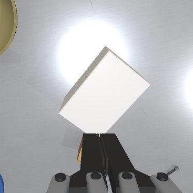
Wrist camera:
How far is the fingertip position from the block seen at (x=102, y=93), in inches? 2.5 inches.
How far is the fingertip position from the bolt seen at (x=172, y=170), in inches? 7.6 inches.
